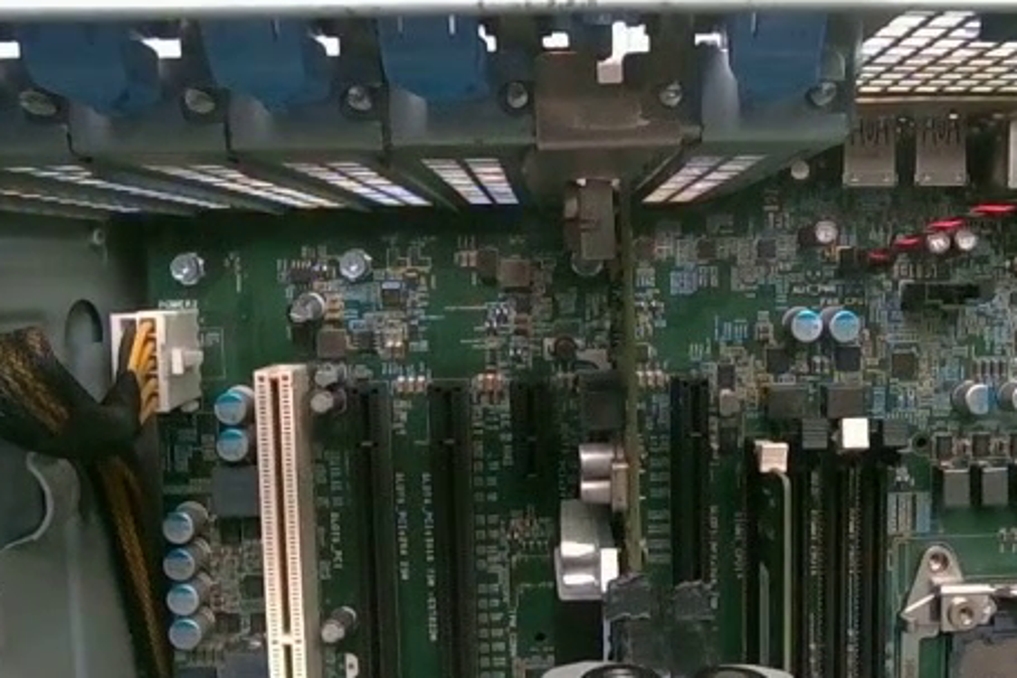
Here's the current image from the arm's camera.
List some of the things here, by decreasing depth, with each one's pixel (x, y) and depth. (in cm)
1. black memory slot: [754, 495]; 22.6 cm
2. blue capacitor: [841, 325]; 22.4 cm
3. black memory slot: [689, 397]; 22.3 cm
4. blue capacitor: [231, 444]; 21.7 cm
5. white power connector: [179, 356]; 20.3 cm
6. blue plastic clip: [772, 57]; 10.6 cm
7. blue plastic clip: [434, 59]; 10.4 cm
8. blue plastic clip: [278, 63]; 10.2 cm
9. blue plastic clip: [108, 70]; 10.2 cm

